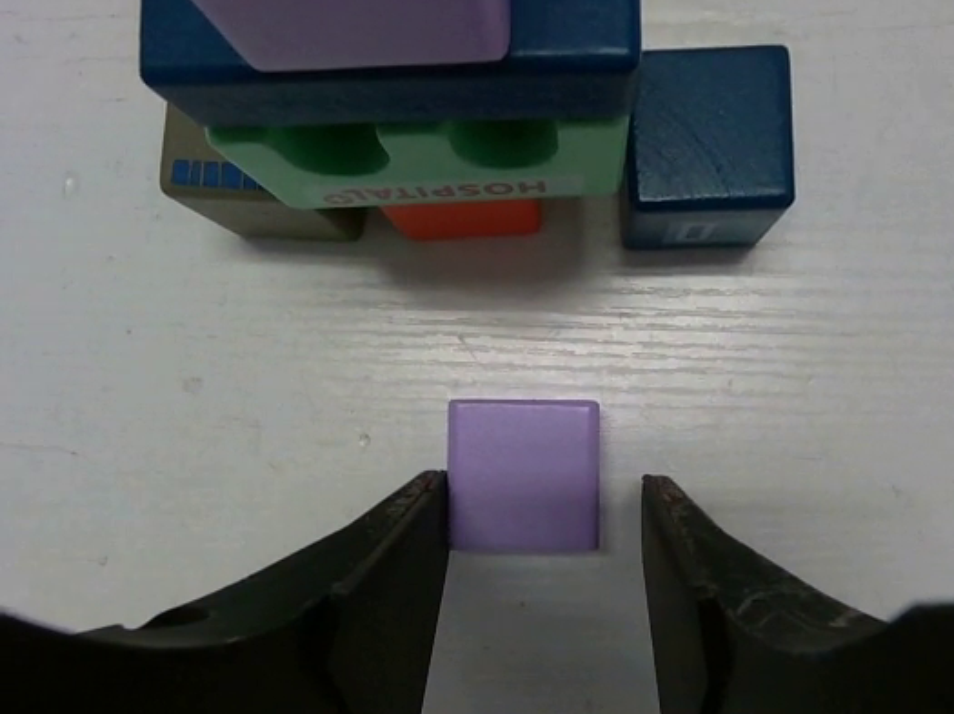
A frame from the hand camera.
To grasp the plain purple cube near column 522, row 456, the gripper must open about 3 cm.
The vector from the small purple wooden cube near column 304, row 17 to the dark blue block near column 575, row 49 has a length of 3 cm.
Measured from the camera, the dark blue block near column 575, row 49 is 8 cm away.
The nearer to the camera, of the plain purple cube near column 522, row 456 and the small purple wooden cube near column 304, row 17, is the small purple wooden cube.
Relative to the camera, the green block near column 333, row 166 sits at a depth of 11 cm.
